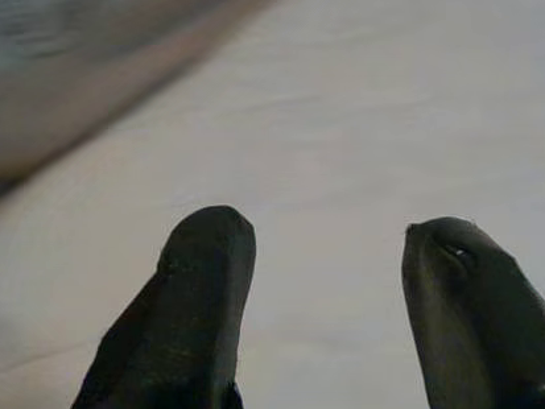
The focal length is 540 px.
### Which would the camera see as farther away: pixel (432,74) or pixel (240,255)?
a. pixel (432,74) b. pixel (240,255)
a.

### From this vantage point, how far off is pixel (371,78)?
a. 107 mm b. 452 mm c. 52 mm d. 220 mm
b.

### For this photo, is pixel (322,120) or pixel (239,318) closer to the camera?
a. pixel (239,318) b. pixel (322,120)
a.

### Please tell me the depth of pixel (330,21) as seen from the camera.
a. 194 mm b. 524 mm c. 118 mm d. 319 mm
b.

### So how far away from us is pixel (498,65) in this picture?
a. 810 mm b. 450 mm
b.

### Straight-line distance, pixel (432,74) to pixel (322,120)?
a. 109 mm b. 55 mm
a.

